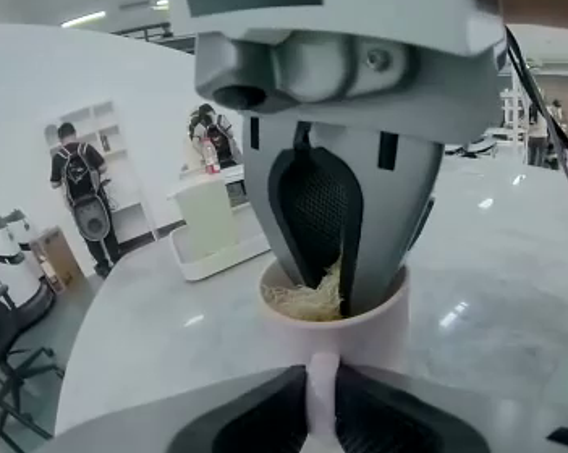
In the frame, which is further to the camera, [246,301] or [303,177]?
[246,301]

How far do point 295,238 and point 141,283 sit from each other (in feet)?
1.15

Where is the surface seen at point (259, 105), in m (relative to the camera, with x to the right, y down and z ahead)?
(-0.012, -0.054, 0.105)

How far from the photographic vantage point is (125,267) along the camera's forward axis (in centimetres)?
45.9

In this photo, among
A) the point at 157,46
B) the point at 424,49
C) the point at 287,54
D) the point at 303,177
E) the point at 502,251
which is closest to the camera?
the point at 424,49

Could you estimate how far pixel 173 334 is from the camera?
0.24 meters

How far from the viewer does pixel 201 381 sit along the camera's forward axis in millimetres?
179

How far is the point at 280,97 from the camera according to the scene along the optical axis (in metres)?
0.10

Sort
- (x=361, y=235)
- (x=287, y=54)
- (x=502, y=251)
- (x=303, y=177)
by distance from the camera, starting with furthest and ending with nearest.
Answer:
(x=502, y=251)
(x=303, y=177)
(x=361, y=235)
(x=287, y=54)

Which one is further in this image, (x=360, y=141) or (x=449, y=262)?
(x=449, y=262)

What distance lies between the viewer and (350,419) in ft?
0.20

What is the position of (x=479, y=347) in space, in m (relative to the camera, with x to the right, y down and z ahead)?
(0.148, 0.091, 0.138)

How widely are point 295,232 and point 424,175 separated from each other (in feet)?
0.24

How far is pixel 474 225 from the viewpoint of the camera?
1.005ft

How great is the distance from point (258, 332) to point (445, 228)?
0.985 feet

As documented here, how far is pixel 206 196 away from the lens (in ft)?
1.18

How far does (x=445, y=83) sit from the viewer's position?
0.07 m

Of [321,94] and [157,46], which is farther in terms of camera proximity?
[157,46]

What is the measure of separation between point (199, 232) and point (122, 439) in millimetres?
281

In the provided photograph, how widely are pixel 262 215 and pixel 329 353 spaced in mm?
82

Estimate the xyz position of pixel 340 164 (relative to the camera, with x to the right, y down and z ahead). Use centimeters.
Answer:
(2.5, -2.8, 10.6)

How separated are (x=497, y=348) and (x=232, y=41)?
247 millimetres

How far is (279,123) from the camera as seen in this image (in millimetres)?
119
